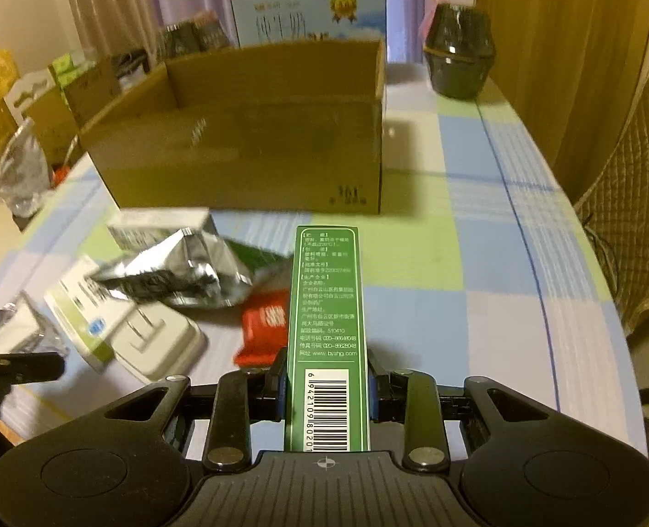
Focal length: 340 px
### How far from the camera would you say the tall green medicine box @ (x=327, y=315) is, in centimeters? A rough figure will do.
Approximately 12 centimeters.

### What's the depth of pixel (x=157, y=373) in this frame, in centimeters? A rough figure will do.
Roughly 22 centimeters.

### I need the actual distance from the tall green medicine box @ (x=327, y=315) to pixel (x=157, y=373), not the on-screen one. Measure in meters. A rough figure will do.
It comes to 0.17 meters.

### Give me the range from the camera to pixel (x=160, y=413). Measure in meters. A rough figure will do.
Roughly 0.07 meters.

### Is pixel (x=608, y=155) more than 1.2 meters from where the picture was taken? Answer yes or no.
No

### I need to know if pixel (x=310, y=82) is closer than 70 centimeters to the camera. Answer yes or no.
Yes

